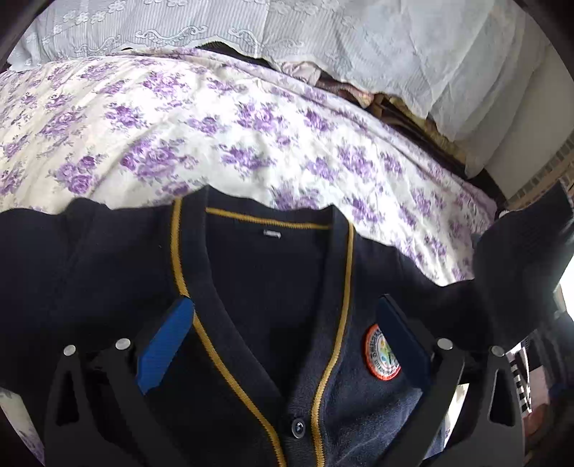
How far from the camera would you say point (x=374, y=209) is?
approximately 270 mm
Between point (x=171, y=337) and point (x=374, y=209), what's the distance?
approximately 265 mm
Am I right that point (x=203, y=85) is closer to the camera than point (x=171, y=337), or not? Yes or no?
no
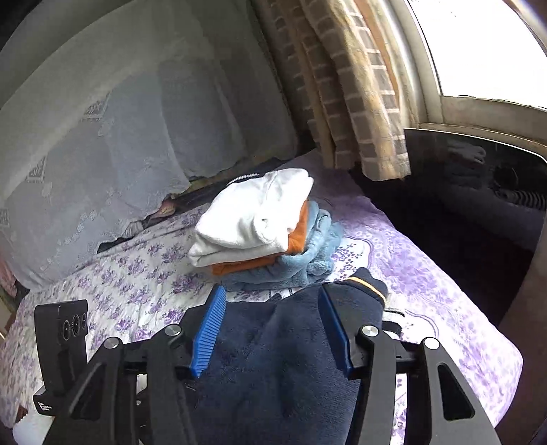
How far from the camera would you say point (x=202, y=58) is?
approximately 625 mm
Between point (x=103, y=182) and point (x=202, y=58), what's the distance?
approximately 621 mm
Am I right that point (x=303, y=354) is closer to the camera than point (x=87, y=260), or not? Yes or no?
yes
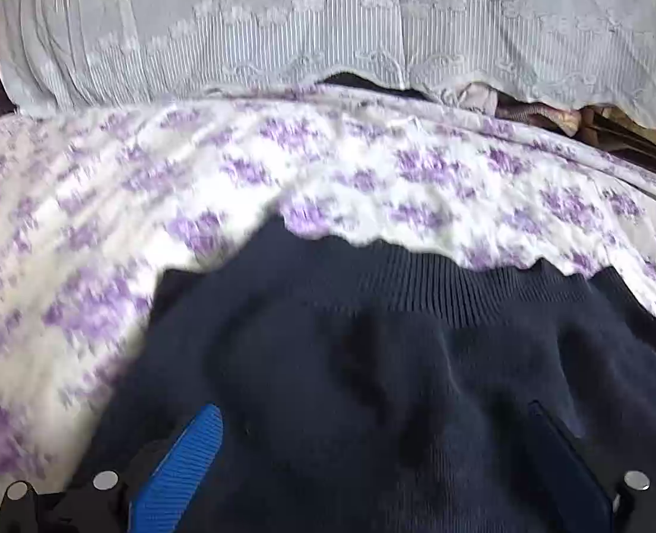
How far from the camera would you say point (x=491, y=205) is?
approximately 316 mm
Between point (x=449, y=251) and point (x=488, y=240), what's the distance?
approximately 41 mm
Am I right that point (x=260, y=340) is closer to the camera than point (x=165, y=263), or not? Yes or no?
yes
